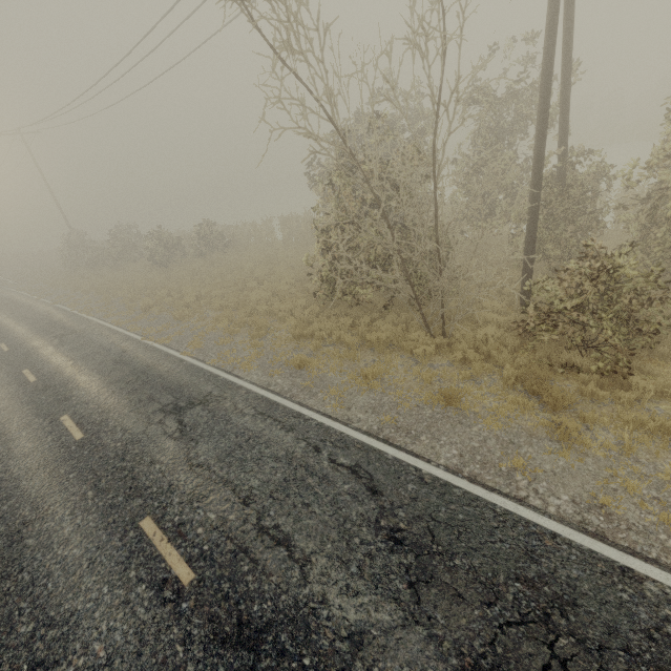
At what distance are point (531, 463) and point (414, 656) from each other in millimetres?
3543

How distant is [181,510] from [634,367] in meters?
9.71

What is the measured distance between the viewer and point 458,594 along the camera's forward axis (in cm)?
427

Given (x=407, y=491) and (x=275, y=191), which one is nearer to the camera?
(x=407, y=491)

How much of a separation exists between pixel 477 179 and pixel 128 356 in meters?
15.5

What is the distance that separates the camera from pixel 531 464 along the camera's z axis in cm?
584

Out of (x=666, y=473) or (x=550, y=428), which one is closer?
(x=666, y=473)

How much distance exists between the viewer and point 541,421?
646 centimetres

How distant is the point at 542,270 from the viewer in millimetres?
12122

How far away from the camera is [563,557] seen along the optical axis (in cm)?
444

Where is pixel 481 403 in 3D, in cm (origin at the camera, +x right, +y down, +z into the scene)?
(317, 148, 730)

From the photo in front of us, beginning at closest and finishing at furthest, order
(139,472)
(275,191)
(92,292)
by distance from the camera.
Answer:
(139,472), (92,292), (275,191)

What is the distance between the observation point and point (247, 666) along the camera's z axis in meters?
4.05

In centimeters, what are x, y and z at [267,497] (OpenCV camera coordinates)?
(-123, 291, 606)

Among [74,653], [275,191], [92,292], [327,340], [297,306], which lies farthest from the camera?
[275,191]

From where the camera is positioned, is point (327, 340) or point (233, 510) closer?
point (233, 510)

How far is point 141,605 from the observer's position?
4.90 m

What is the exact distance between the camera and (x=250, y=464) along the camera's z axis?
6823mm

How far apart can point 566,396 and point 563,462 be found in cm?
157

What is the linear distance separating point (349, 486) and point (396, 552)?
1.36m

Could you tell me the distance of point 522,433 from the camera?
21.1 ft
